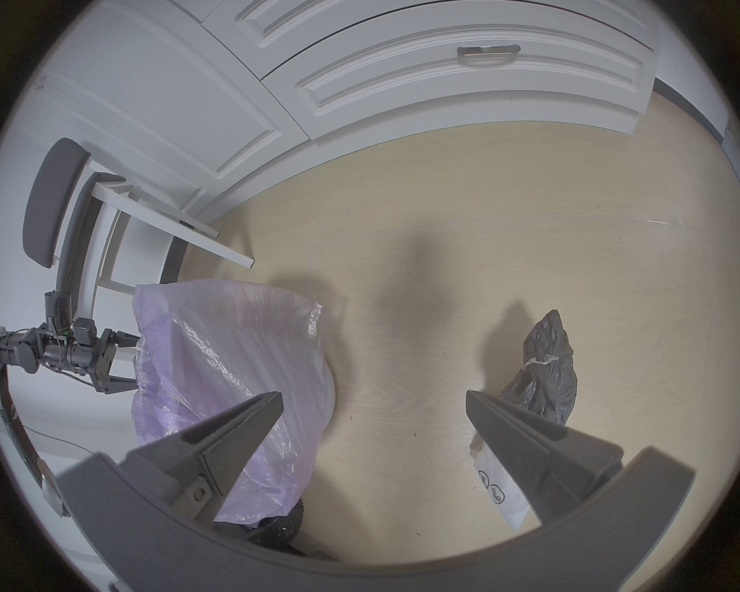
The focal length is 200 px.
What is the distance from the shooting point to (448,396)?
23.7cm

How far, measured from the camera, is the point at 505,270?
0.805ft

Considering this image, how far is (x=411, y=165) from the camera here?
1.174ft

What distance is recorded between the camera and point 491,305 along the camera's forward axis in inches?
9.61

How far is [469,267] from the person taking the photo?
268mm

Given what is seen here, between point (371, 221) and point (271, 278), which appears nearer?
point (371, 221)

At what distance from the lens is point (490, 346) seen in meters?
0.232

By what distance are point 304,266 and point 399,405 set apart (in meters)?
0.314

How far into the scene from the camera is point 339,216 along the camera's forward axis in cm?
39.9

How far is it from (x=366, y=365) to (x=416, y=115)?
494mm

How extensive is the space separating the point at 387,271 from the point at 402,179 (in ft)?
0.639

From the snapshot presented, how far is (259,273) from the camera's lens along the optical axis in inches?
18.44

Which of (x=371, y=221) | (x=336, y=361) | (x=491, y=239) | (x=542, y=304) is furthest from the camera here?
(x=371, y=221)

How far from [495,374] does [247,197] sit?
84.7 centimetres

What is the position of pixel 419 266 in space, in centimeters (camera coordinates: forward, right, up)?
(30.1, 7.6, 4.5)

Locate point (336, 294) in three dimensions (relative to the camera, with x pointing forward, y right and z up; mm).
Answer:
(354, -59, 3)

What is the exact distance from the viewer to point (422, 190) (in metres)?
0.332

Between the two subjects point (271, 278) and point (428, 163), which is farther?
point (271, 278)

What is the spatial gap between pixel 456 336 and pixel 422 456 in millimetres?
175

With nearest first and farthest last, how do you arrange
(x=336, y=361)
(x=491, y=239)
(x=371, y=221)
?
(x=491, y=239) < (x=336, y=361) < (x=371, y=221)

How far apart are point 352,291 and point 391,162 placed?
0.293 meters

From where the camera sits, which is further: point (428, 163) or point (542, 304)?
point (428, 163)

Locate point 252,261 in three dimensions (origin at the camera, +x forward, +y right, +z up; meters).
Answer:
(0.489, -0.315, 0.092)
